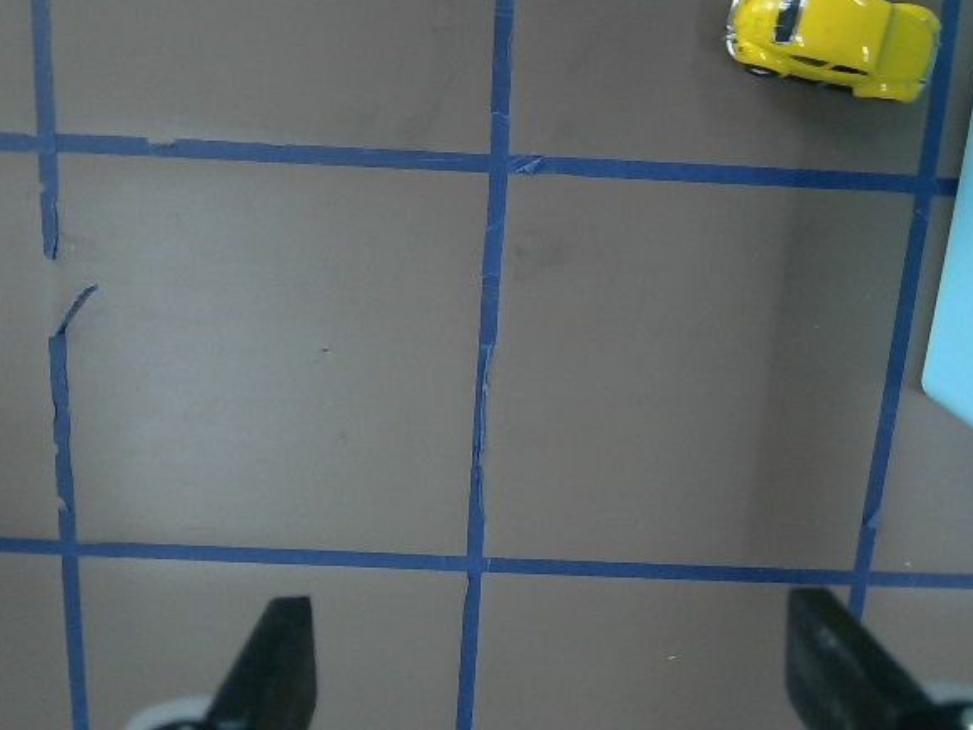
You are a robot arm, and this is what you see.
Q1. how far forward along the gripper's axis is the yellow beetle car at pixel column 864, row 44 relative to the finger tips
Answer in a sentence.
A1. Ignoring sideways offset, the yellow beetle car at pixel column 864, row 44 is ahead of the fingertips along the gripper's axis by 239 mm.

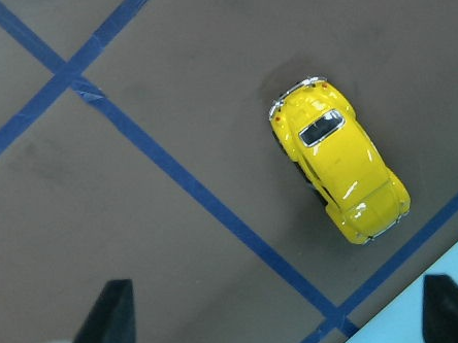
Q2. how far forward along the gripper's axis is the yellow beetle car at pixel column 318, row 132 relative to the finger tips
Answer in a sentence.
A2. Ignoring sideways offset, the yellow beetle car at pixel column 318, row 132 is ahead of the fingertips along the gripper's axis by 112 mm.

